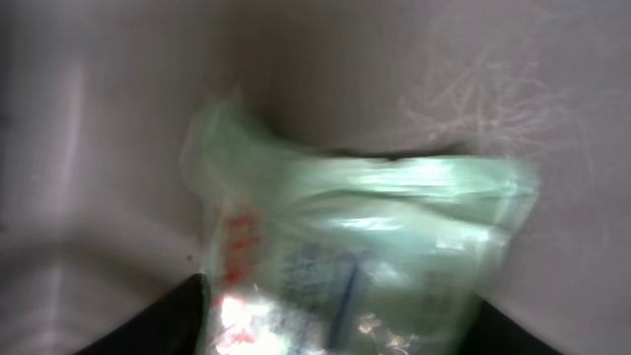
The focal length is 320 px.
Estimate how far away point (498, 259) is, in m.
0.09
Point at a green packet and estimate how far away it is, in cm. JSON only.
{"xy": [356, 246], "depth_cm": 8.9}
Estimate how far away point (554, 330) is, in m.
0.09
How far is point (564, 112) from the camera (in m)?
0.08
